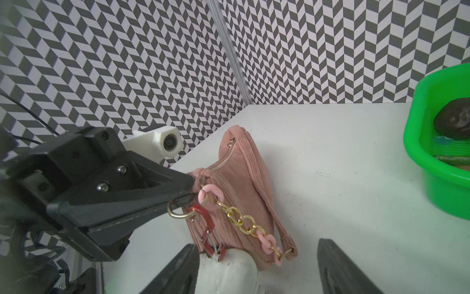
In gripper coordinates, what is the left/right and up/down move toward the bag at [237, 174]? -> 0.012 m to the left; 0.045 m down
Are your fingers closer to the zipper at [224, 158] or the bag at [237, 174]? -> bag
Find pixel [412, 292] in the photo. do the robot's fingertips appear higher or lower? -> higher
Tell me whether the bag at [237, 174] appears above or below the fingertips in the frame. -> above
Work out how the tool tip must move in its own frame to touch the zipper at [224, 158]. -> 0.035 m to the left; 0.039 m down; 0.172 m forward
